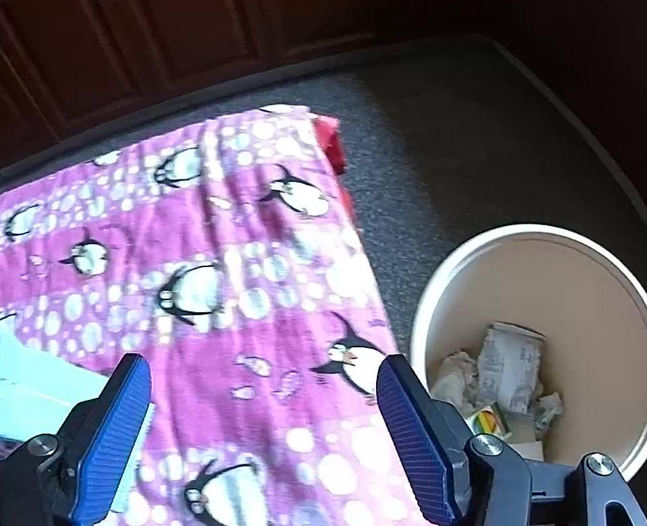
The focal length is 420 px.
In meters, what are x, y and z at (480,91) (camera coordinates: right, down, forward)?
(0.517, -0.532, 1.179)

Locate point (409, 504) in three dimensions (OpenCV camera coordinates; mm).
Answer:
(46, 116, 175)

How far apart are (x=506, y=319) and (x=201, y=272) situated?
385 millimetres

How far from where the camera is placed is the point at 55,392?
191 mm

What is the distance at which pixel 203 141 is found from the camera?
0.36 metres

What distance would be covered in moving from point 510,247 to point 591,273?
102mm

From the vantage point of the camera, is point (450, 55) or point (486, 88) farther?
point (450, 55)

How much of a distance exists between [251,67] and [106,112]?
0.51 meters

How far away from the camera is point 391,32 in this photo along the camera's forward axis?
1225 mm

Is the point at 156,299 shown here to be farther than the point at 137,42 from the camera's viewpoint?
No

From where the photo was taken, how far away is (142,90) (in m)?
1.17

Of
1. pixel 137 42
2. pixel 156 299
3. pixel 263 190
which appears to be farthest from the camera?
pixel 137 42

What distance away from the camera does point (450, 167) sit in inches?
40.68

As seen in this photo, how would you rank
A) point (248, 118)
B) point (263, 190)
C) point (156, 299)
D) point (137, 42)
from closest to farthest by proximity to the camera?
point (156, 299) → point (263, 190) → point (248, 118) → point (137, 42)

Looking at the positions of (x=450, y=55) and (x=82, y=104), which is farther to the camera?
(x=450, y=55)

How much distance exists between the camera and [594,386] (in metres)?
0.40

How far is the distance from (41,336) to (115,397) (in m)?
0.26

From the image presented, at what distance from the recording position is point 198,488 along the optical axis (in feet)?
0.66

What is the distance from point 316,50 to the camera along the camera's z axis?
4.040 feet

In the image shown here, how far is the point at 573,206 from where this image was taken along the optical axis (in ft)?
2.99

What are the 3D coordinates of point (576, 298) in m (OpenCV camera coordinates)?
(0.285, 0.039, 0.403)

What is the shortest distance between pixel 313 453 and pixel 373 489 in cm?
3.7

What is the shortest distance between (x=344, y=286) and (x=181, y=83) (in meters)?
1.19
